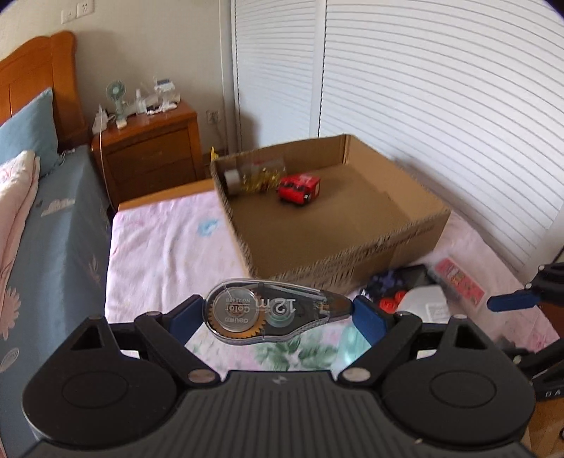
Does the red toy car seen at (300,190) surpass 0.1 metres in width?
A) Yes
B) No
B

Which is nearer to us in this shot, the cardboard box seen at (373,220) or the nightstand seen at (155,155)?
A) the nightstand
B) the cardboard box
B

